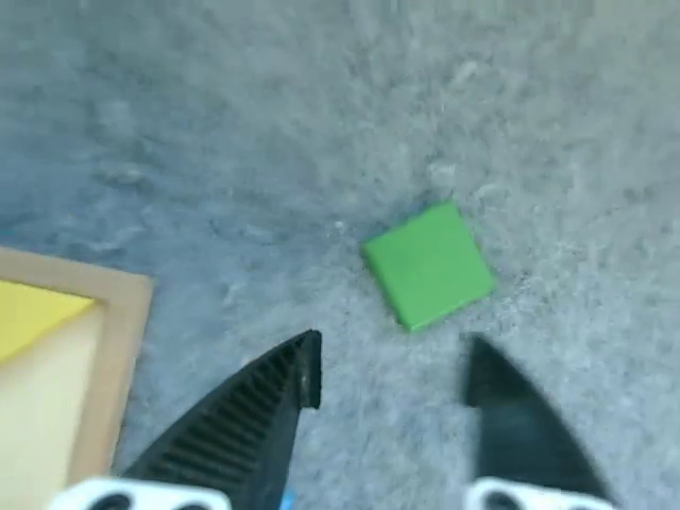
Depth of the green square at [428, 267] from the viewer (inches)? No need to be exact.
About 7 inches.
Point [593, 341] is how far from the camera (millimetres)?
About 177 millimetres.
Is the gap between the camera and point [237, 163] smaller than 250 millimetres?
Yes.
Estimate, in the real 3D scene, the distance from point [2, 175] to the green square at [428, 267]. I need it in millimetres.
About 152 millimetres.
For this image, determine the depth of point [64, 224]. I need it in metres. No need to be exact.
About 0.17 metres.
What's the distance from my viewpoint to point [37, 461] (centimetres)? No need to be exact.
About 16 centimetres.
